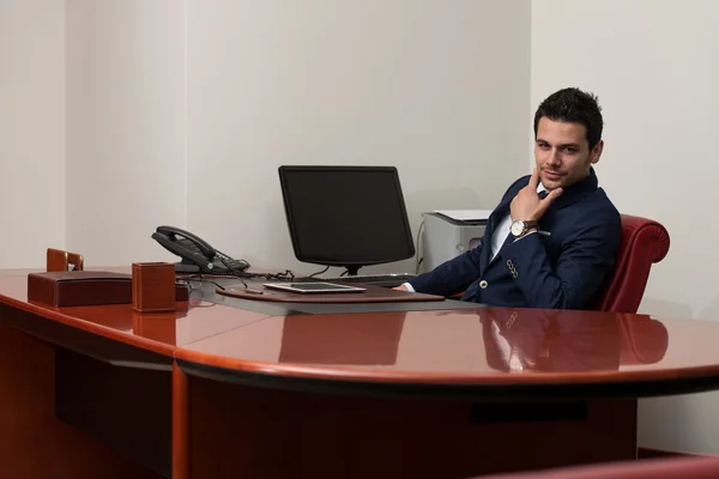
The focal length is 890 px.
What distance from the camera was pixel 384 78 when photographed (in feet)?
13.1

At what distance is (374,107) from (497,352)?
270cm

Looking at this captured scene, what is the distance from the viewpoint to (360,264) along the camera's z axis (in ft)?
11.8

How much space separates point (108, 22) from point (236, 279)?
180 centimetres

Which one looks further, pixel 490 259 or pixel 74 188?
pixel 74 188

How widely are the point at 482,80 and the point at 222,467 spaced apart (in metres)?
3.14

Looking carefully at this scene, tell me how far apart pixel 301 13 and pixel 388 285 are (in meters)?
1.26

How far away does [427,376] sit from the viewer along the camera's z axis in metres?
1.17

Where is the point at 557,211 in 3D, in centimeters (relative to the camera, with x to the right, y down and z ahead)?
(59, -8, 263)

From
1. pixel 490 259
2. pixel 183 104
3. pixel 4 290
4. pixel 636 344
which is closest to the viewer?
pixel 636 344

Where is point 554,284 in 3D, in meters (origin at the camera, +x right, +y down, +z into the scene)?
(0.53, 0.12, 2.41)

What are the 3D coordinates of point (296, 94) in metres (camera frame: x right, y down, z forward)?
(-0.26, -0.61, 3.72)

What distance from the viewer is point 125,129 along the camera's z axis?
3855mm

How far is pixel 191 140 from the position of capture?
3480 millimetres

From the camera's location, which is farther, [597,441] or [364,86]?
[364,86]

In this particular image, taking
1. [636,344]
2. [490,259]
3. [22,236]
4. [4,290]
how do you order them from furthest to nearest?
[22,236]
[490,259]
[4,290]
[636,344]

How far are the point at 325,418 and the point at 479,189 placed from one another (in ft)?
9.28

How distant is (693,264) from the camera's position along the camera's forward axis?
349 centimetres

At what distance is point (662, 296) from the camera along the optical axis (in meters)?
3.63

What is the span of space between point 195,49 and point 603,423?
7.83ft

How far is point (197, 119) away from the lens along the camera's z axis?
11.4 feet

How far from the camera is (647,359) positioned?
4.32 ft

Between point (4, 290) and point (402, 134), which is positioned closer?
point (4, 290)
